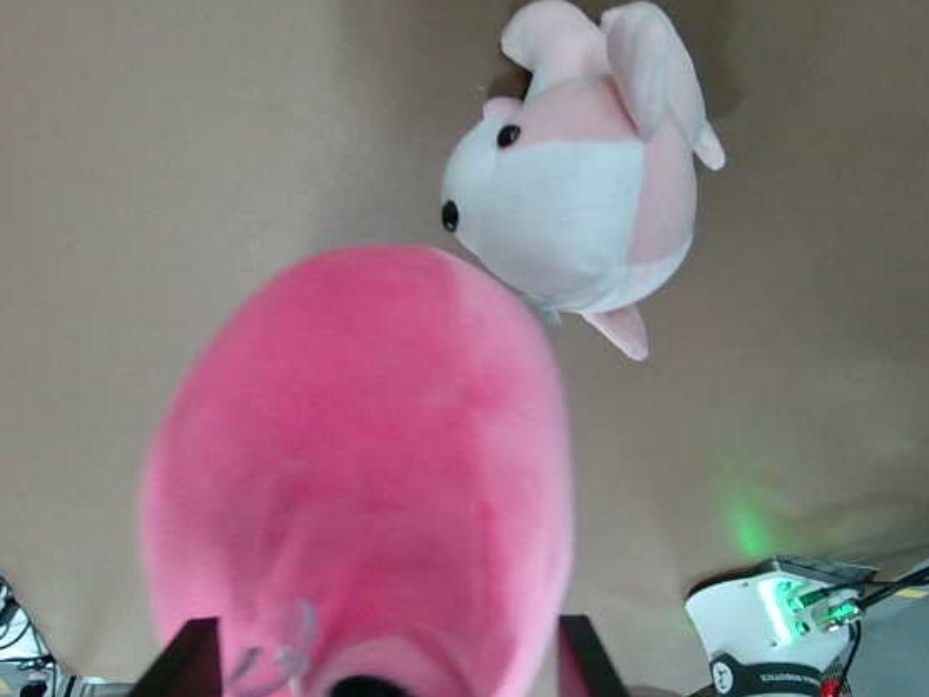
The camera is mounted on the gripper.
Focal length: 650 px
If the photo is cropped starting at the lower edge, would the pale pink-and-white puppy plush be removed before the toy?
No
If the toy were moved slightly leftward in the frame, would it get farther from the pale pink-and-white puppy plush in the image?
Yes
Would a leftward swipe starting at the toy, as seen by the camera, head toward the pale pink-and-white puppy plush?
No
